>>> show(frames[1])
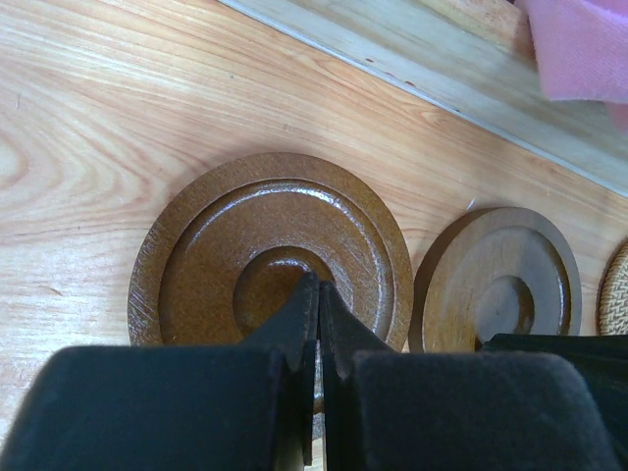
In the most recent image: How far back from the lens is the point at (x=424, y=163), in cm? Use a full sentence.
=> The photo places the point at (x=424, y=163) at a depth of 17.8 centimeters.
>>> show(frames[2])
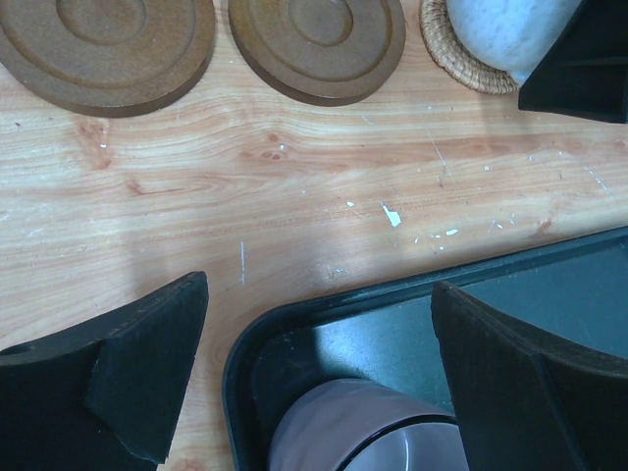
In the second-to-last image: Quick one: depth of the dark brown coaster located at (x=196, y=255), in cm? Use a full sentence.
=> Seen from the camera, the dark brown coaster located at (x=196, y=255) lies at a depth of 12.9 centimeters.
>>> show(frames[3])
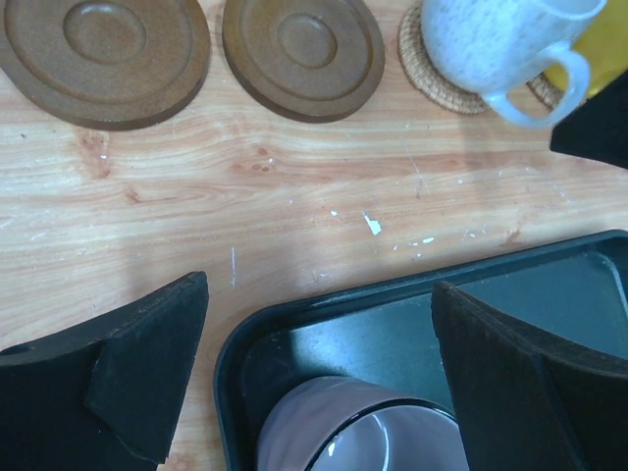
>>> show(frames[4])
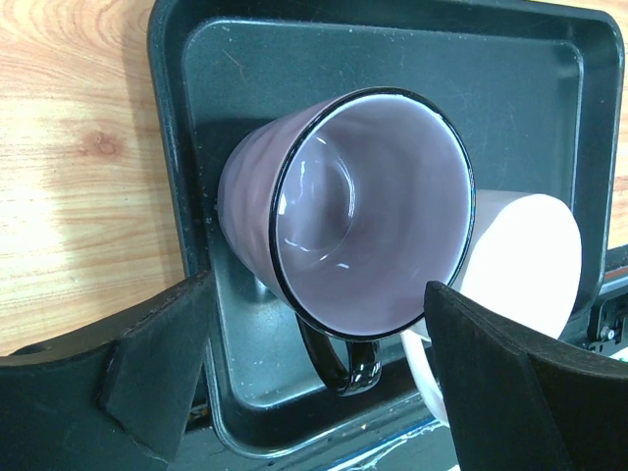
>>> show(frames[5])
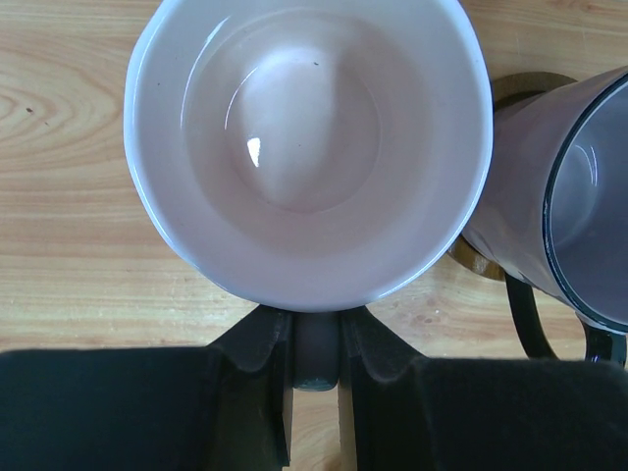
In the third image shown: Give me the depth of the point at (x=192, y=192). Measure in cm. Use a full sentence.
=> Measured from the camera, the point at (x=192, y=192) is 21.7 centimeters away.
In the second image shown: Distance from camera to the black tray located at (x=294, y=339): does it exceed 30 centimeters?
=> no
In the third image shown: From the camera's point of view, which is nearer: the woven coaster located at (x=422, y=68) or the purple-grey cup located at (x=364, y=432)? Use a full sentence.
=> Of the two, the woven coaster located at (x=422, y=68) and the purple-grey cup located at (x=364, y=432), the one nearest the camera is the purple-grey cup.
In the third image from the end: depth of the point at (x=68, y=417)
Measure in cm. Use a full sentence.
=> The scene depth at the point at (x=68, y=417) is 6.9 centimeters.
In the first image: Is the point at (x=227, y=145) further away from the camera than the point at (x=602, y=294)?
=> no
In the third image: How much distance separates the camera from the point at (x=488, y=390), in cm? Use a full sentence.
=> Looking through the camera, the point at (x=488, y=390) is about 9.8 centimeters away.
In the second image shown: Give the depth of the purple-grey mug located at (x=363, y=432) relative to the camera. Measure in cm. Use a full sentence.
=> From the lens, the purple-grey mug located at (x=363, y=432) is about 12.7 centimeters away.
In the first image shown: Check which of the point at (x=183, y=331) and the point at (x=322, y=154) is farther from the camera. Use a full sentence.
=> Between the point at (x=183, y=331) and the point at (x=322, y=154), the greater distance from the camera belongs to the point at (x=322, y=154).
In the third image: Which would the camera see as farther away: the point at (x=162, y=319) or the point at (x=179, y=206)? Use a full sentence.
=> When the point at (x=162, y=319) and the point at (x=179, y=206) are compared by camera distance, the farther is the point at (x=179, y=206).
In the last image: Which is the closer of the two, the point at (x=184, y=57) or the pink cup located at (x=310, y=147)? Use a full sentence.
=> Comparing how far the point at (x=184, y=57) and the pink cup located at (x=310, y=147) are from the camera, the nearer is the point at (x=184, y=57).
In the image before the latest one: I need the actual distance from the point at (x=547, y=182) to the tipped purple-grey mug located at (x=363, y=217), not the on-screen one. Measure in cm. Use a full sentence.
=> In the real scene, the point at (x=547, y=182) and the tipped purple-grey mug located at (x=363, y=217) are separated by 19.8 centimeters, point to point.
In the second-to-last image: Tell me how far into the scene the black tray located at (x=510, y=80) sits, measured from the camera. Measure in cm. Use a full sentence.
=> The distance from the camera to the black tray located at (x=510, y=80) is 27.0 centimeters.
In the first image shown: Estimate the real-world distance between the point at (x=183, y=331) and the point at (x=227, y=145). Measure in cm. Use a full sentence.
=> The vector from the point at (x=183, y=331) to the point at (x=227, y=145) has a length of 6.8 centimeters.
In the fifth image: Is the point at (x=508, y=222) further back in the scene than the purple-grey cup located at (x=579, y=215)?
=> no
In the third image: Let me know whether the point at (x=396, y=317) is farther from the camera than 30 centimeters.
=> no
